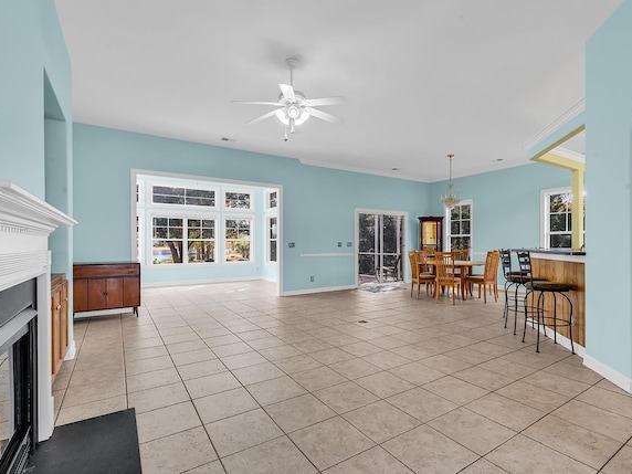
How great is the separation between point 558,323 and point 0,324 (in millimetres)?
4786

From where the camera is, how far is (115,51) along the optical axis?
10.9 ft

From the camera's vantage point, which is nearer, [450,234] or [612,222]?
[612,222]

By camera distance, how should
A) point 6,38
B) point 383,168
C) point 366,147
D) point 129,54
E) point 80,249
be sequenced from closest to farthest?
point 6,38
point 129,54
point 80,249
point 366,147
point 383,168

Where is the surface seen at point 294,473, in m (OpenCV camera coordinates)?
(-0.11, 1.19, 1.74)

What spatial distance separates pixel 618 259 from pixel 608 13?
1.94 metres

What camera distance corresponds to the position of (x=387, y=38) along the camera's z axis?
2.99 m

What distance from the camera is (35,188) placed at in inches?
86.7

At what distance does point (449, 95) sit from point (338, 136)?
85.2 inches

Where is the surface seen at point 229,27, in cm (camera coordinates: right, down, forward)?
(-72, -175, 290)

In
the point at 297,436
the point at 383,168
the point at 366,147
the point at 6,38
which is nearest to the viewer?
the point at 6,38

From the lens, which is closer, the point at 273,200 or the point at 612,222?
the point at 612,222

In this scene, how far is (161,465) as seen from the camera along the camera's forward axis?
184cm

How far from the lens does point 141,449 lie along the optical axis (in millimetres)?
2000

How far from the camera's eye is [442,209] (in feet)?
31.2

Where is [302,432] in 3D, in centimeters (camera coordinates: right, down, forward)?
(-8, 120, 211)

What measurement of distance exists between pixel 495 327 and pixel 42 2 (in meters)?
5.47

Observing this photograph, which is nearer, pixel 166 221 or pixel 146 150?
pixel 146 150

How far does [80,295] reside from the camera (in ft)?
16.2

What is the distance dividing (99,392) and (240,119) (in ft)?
12.4

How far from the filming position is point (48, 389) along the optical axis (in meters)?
2.14

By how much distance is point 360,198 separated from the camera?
851 cm

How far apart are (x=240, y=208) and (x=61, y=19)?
283 inches
